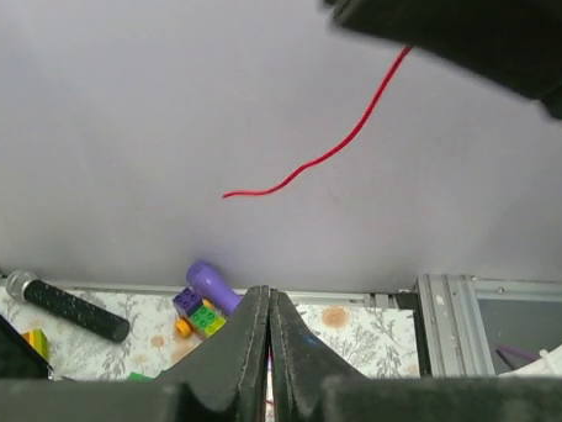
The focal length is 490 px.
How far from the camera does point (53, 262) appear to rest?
32.74 inches

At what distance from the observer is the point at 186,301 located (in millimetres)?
703

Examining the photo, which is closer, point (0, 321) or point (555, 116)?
point (555, 116)

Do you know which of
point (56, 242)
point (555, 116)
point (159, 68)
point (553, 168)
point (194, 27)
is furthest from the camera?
point (56, 242)

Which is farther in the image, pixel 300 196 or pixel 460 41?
pixel 300 196

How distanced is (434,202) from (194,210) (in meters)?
0.35

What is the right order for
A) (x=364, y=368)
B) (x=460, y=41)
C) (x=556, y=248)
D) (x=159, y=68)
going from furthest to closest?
(x=556, y=248) > (x=364, y=368) > (x=159, y=68) > (x=460, y=41)

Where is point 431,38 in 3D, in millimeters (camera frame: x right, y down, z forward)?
(38, -43, 124)

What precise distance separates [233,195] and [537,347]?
50.4 cm

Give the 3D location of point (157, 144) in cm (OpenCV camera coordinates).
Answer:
(-16.5, -8.7, 64.9)

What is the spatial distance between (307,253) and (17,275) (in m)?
0.47

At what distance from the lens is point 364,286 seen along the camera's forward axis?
82.3 cm

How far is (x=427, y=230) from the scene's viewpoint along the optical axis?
0.73 metres

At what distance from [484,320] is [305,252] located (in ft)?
0.98

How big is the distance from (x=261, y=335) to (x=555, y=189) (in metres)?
0.68

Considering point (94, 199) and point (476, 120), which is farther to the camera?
point (94, 199)

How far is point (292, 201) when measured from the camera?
703mm

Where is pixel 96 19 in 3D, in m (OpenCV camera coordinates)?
(-0.204, -0.211, 0.541)

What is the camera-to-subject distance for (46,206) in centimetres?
73.9

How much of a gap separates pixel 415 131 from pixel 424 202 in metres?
0.12

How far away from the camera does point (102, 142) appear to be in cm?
65.3

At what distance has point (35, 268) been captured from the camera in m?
0.85

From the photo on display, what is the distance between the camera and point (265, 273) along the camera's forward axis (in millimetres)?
813
